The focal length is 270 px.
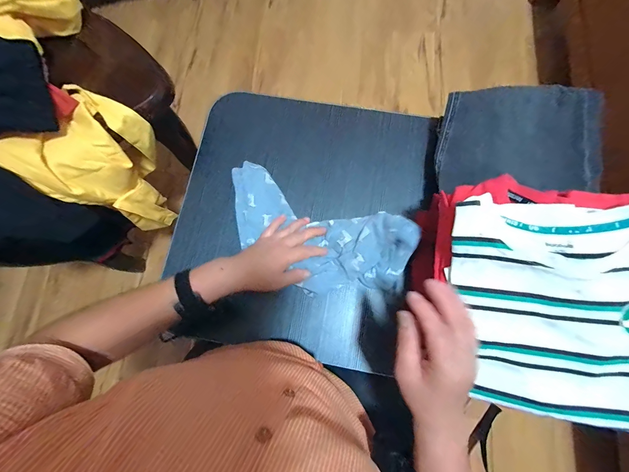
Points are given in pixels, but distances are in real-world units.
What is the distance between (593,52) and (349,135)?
0.727 metres

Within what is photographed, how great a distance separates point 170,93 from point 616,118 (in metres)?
0.991

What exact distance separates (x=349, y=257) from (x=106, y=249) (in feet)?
1.704

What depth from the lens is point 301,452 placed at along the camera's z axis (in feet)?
0.760

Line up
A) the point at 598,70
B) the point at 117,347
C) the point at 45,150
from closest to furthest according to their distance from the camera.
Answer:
the point at 117,347, the point at 45,150, the point at 598,70

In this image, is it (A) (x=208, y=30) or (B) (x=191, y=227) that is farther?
(A) (x=208, y=30)

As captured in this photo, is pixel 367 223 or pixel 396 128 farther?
pixel 396 128

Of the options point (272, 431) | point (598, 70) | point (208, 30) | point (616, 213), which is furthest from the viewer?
point (208, 30)

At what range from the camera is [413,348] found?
0.967 feet

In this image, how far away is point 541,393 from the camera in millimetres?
408

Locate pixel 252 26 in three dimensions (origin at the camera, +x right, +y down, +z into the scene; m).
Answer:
(-0.223, -0.749, 0.982)

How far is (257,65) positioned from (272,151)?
1.972 ft

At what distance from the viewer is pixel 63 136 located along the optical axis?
1.317 ft

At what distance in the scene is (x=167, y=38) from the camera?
0.995 m

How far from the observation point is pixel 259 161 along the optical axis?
1.732ft

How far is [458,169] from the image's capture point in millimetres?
454

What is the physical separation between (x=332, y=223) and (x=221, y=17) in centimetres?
101.1

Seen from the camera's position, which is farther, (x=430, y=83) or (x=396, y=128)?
(x=430, y=83)

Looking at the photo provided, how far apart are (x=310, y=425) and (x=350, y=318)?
0.710 feet

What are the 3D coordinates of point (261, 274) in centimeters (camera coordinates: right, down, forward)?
(-8.1, 5.9, 42.0)

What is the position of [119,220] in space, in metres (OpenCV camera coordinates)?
(-0.390, -0.030, 0.549)

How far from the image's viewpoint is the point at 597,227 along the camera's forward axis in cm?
29.3

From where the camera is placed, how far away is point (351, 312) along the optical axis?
0.466 metres
